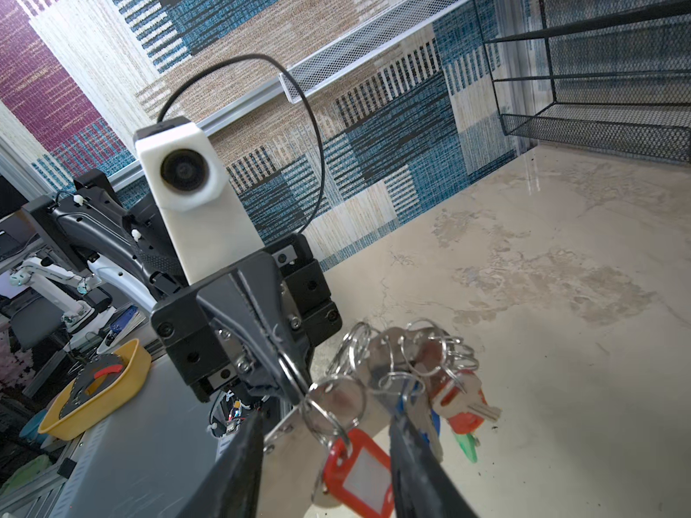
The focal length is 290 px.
point column 18, row 45 behind point column 489, row 434 (depth): 5.7 inches
closer: the red tag at pixel column 359, row 475 or point column 520, row 152: the red tag at pixel column 359, row 475
spatial distance point column 220, row 341 to point column 18, row 45: 28.1 inches
point column 217, row 101 camera depth: 22.8 inches
range to point column 156, row 107: 22.0 inches
depth to point column 62, row 199: 13.1 inches
